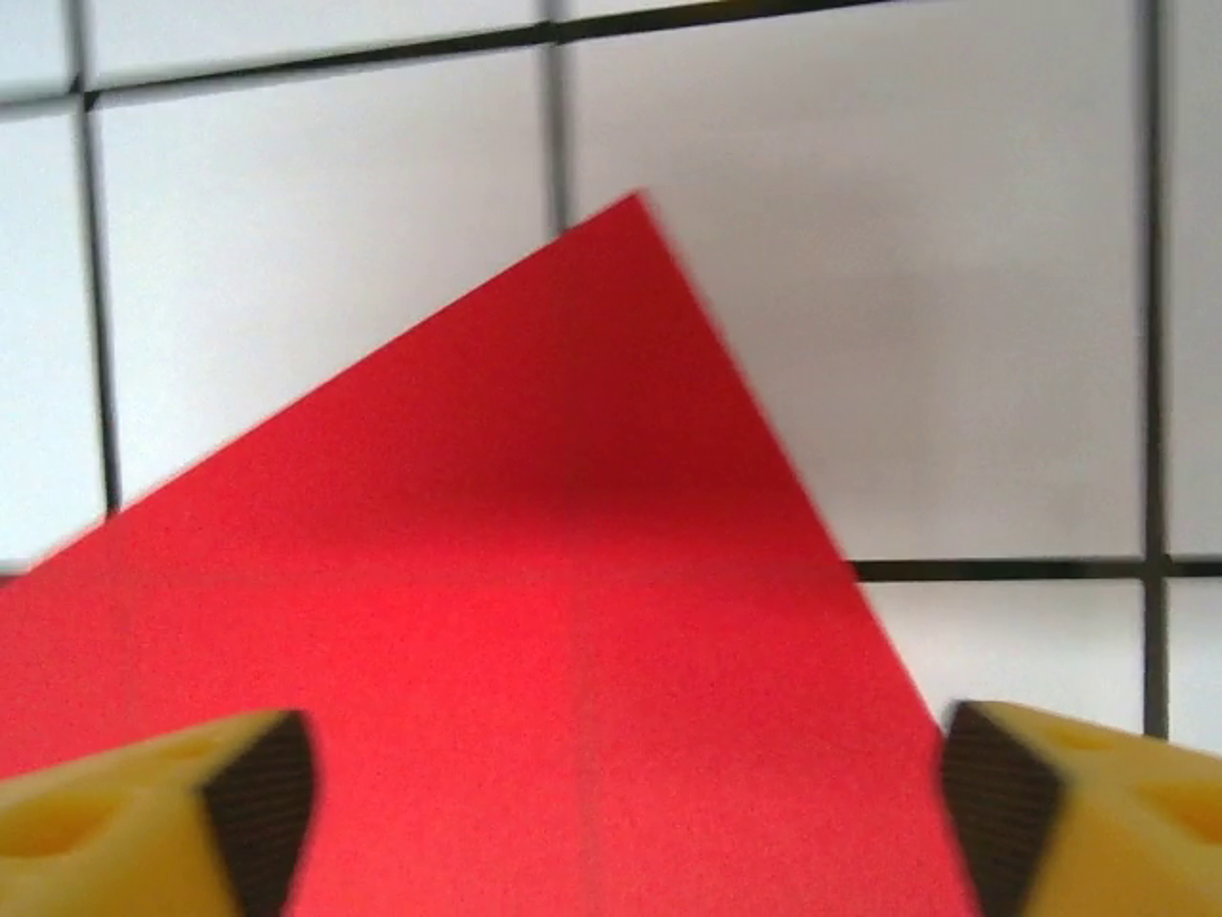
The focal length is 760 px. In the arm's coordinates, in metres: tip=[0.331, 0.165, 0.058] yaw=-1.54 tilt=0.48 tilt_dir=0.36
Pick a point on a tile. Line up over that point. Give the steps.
Tile: at (291, 224)
Spot straight below the gripper: (668, 647)
Error right in the image ≈ -0.072 m
Error up in the image ≈ 0.083 m
Image right, in the arm's axes = (cos(yaw), sin(yaw)) = (cos(-1.54), sin(-1.54)) = (0.031, -1.000)
Image up, in the arm's axes = (-sin(yaw), cos(yaw)) = (1.000, 0.031)
Move = error right * image right + error up * image up = -0.072 * (0.031, -1.000) + 0.083 * (1.000, 0.031) = (0.081, 0.075) m
Goal = tip + move = (0.331, 0.165) + (0.081, 0.075) = (0.412, 0.240) m
Length of the move = sqrt(0.081^2 + 0.075^2) = 0.110 m
Lined up already (within 0.02 m)? 0.110 >= 0.02, so no
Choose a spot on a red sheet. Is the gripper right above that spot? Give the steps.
Red sheet: at (537, 568)
Spot straight below the gripper: (668, 647)
Error right in the image ≈ -0.025 m
Error up in the image ≈ 0.015 m
Image right, in the arm's axes = (cos(yaw), sin(yaw)) = (cos(-1.54), sin(-1.54)) = (0.031, -1.000)
Image up, in the arm's axes = (-sin(yaw), cos(yaw)) = (1.000, 0.031)
Move = error right * image right + error up * image up = -0.025 * (0.031, -1.000) + 0.015 * (1.000, 0.031) = (0.014, 0.025) m
Goal = tip + move = (0.331, 0.165) + (0.014, 0.025) = (0.345, 0.190) m
Length of the move = sqrt(0.014^2 + 0.025^2) = 0.029 m
Lined up (within 0.02 m)? 0.029 >= 0.02, so no
